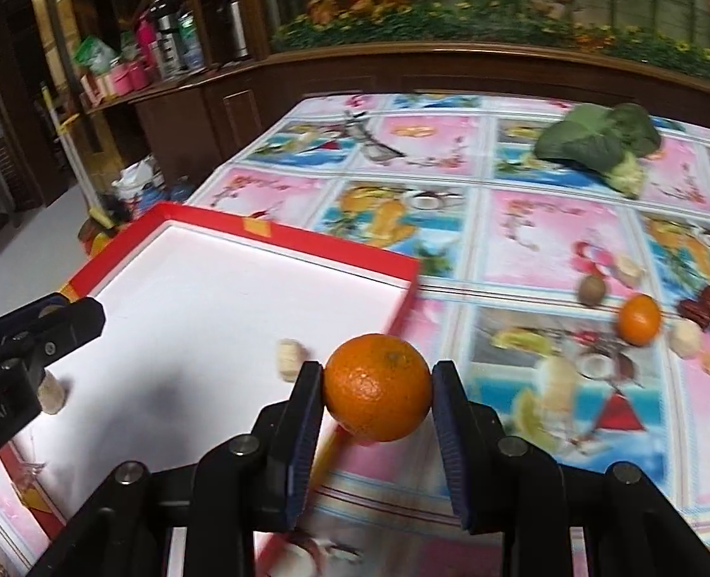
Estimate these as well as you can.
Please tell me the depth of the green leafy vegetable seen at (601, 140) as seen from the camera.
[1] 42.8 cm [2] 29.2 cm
2
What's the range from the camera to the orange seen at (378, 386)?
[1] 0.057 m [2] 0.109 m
2
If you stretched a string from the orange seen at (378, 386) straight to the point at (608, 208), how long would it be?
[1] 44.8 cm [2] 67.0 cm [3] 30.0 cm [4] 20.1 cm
3
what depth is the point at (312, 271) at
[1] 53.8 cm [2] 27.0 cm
2
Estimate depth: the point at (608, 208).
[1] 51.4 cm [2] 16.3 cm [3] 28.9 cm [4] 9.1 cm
3
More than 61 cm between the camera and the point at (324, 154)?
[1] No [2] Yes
1
